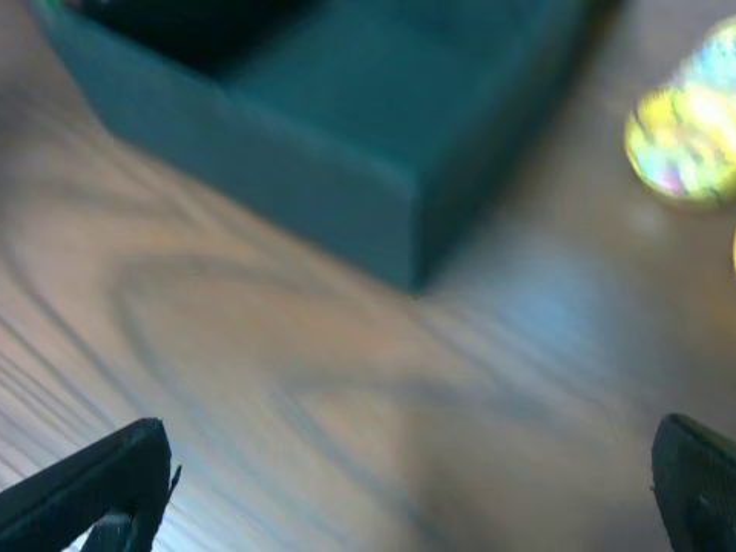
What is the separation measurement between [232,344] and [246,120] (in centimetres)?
9.6

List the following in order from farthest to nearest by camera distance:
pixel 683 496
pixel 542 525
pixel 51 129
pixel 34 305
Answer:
pixel 51 129
pixel 34 305
pixel 542 525
pixel 683 496

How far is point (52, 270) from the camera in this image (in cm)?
24.7

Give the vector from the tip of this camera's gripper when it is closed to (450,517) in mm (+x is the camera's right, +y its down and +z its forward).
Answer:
(23, 53, 84)

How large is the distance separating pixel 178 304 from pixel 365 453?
10.9 centimetres

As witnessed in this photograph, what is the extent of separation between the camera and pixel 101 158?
0.935 ft

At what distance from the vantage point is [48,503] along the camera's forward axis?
0.223 feet

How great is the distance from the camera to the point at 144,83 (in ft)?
0.668

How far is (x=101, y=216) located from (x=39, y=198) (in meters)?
0.039

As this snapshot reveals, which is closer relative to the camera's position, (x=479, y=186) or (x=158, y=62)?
(x=158, y=62)

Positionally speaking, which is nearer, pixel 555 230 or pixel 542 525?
pixel 542 525

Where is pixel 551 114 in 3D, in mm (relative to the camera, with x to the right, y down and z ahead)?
(109, -96, 286)

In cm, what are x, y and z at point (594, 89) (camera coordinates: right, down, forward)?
(14.0, -11.5, 29.6)

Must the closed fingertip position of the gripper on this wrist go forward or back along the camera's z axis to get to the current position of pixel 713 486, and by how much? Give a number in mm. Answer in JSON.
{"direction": "back", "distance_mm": 21}

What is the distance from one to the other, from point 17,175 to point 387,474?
0.830ft

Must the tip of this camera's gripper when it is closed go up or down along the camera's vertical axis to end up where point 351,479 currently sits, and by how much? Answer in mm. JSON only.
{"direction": "down", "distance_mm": 42}

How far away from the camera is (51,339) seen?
0.227 metres

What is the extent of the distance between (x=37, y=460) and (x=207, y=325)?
7.9 centimetres

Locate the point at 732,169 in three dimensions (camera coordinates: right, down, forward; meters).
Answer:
(0.168, -0.049, 0.215)

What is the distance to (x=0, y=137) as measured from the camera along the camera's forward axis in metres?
0.298

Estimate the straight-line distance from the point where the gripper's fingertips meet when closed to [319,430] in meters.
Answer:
0.111

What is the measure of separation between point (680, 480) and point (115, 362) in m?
0.212

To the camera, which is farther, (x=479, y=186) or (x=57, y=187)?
(x=57, y=187)

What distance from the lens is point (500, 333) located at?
215 millimetres

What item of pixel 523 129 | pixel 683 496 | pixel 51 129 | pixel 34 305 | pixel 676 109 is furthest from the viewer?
pixel 51 129

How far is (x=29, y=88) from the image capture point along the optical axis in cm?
32.0

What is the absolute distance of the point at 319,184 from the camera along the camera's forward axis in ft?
0.604
